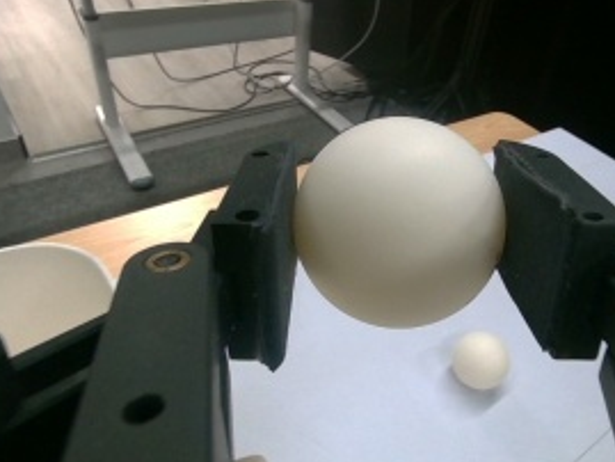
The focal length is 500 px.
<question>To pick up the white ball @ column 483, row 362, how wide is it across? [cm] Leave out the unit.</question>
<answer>3.7</answer>
